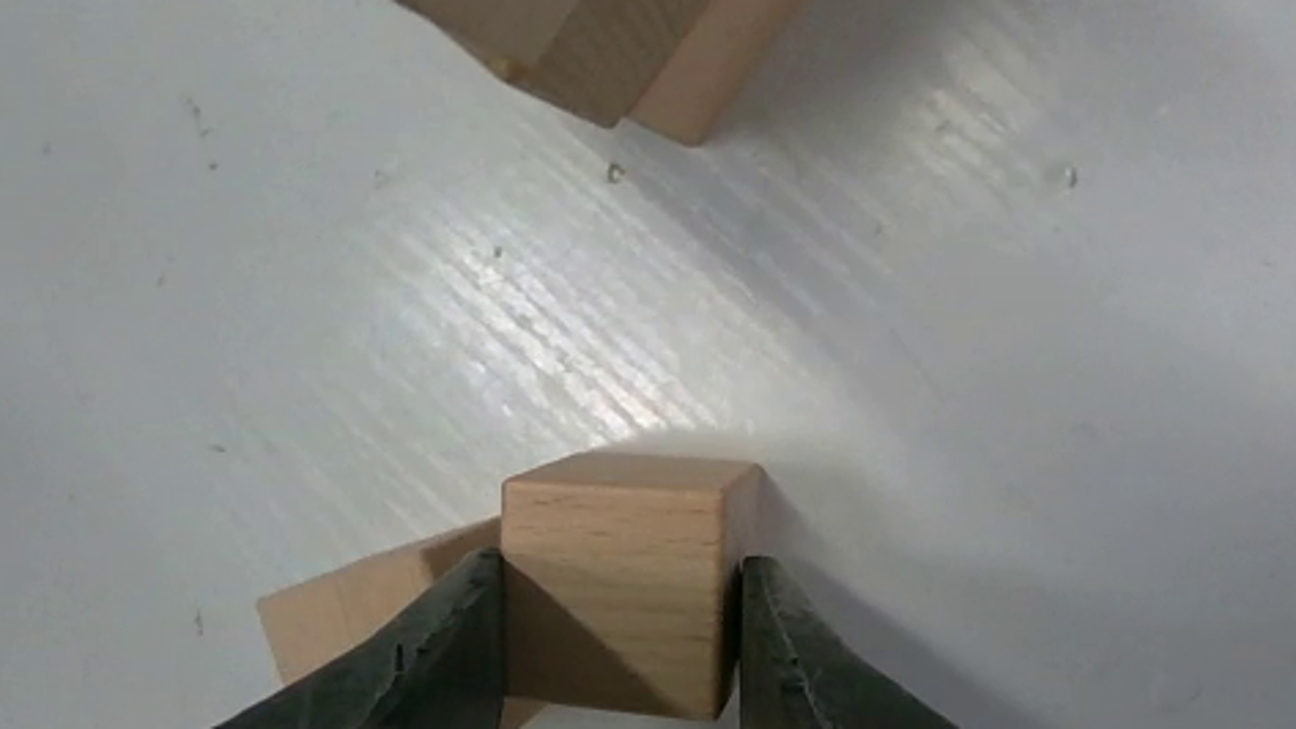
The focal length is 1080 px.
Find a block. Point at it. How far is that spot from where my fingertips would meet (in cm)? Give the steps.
Where the fingertips would meet: at (622, 580), depth ≈ 14.9 cm
Block: at (623, 546), depth ≈ 13.5 cm
Forward = object depth - fingertip depth = 13.5 - 14.9 = -1.4 cm
Right of the fingertips ≈ 0.1 cm
Down from the fingertips ≈ -0.6 cm
Distance = √(forward² + right² + down²) = √((-1.4)² + 0.1² + (-0.6)²) = 1.5 cm
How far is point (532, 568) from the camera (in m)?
0.14
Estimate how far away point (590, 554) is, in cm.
13.6
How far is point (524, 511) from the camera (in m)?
0.14
